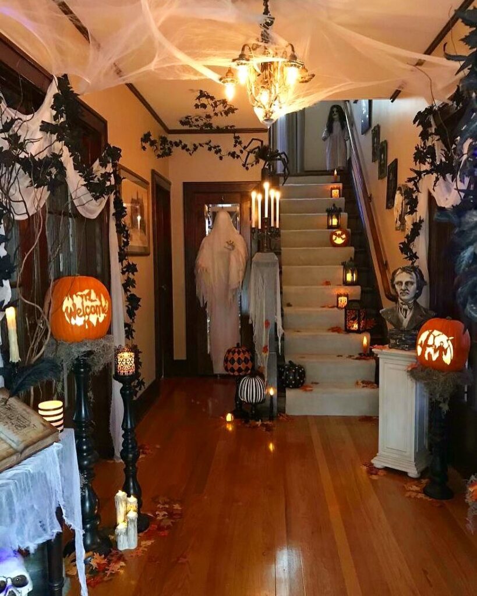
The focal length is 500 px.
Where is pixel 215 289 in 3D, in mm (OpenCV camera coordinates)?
(-252, -94, 5512)

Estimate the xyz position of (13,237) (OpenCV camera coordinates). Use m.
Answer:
(-1.04, -0.28, 2.28)

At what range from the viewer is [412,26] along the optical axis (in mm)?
2832

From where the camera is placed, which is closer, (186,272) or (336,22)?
(336,22)

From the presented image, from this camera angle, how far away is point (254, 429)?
4059mm

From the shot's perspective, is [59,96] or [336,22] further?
[336,22]

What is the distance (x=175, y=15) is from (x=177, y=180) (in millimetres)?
3319

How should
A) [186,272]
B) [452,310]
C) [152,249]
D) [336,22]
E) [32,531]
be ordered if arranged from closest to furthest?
[32,531] < [336,22] < [452,310] < [152,249] < [186,272]

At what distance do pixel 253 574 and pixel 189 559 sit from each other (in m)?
0.32

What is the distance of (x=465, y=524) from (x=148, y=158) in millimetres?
3865

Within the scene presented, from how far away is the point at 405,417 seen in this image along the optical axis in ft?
10.6

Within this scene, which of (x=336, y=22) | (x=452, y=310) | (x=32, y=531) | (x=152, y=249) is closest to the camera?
(x=32, y=531)

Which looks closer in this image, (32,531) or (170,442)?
(32,531)

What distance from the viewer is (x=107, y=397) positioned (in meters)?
3.53

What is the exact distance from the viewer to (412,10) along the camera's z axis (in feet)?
8.62

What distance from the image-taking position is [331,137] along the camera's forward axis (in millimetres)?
7379

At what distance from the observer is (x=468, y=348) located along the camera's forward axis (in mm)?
2852

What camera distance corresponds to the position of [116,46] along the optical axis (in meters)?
2.38

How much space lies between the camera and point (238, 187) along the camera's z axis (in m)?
5.56

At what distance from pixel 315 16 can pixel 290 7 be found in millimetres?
179

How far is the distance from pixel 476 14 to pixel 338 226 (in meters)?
4.79

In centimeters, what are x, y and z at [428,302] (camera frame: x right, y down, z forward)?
(133, 3, 348)

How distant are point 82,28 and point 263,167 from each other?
260 cm
